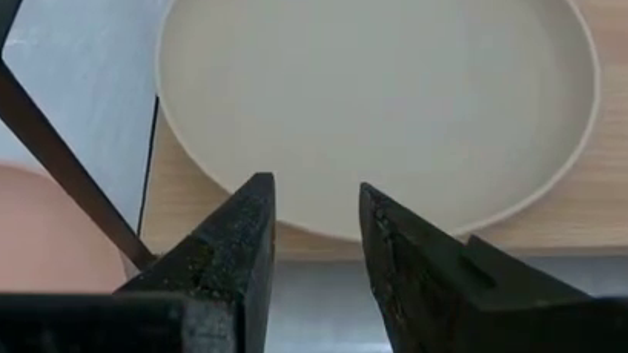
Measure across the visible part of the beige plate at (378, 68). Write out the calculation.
True span ≈ 18.4 cm
Edges: (157, 73), (599, 73)
Apparent span = 599 - 157 = 442 px
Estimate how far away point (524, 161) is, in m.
0.205
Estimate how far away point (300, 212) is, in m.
0.202
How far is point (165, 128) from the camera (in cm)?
24.6
